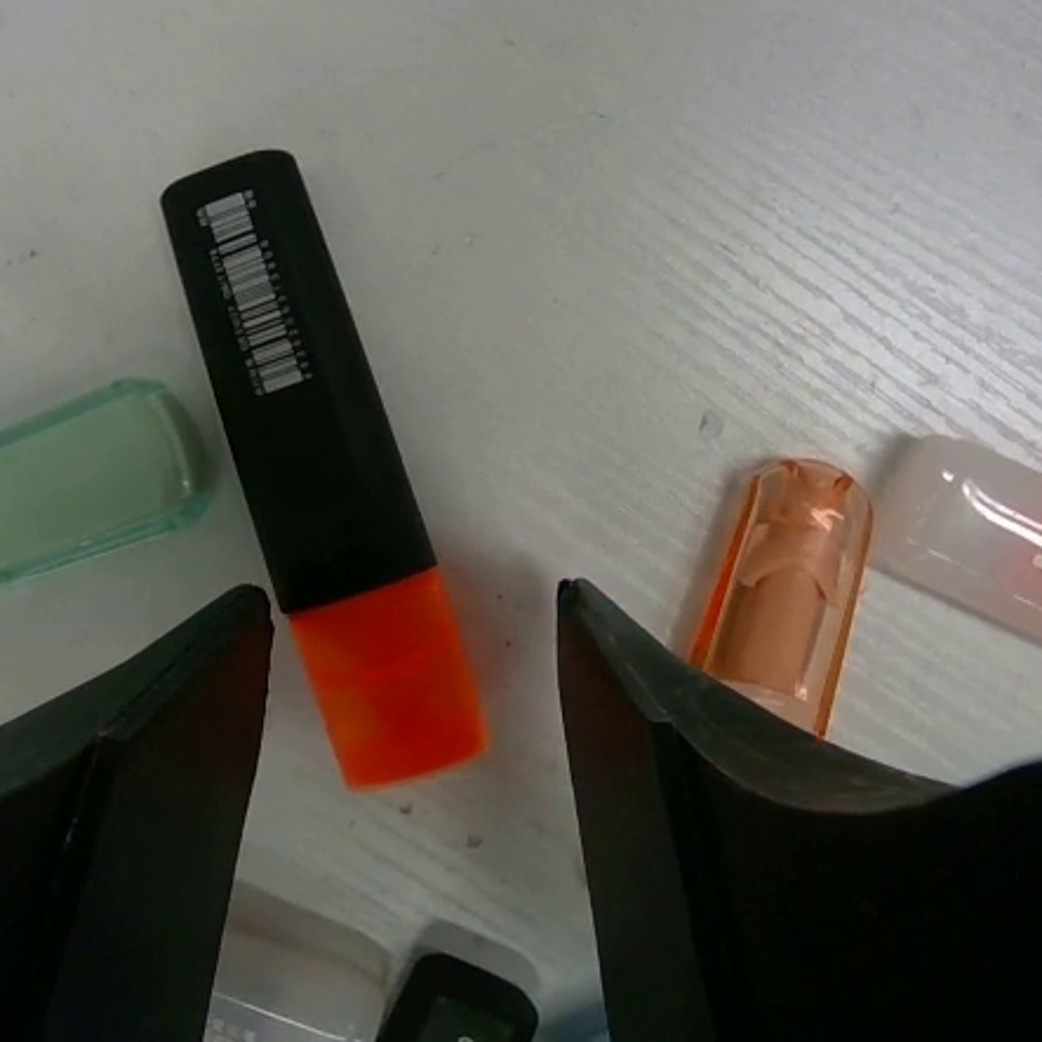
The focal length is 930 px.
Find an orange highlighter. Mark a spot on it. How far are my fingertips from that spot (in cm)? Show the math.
Where the fingertips would meet: pixel (411, 604), depth ≈ 14.9 cm
Orange highlighter: pixel (342, 537), depth ≈ 14.9 cm
Forward = object depth − fingertip depth = 14.9 − 14.9 = 0.0 cm
Right of the fingertips ≈ -1.1 cm
Down from the fingertips ≈ -1.1 cm
Straight-line distance = √(forward² + right² + down²) = √(0.0² + (-1.1)² + (-1.1)²) = 1.6 cm
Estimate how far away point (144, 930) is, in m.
0.086
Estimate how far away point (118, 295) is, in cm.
16.1
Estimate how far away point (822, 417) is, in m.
0.153
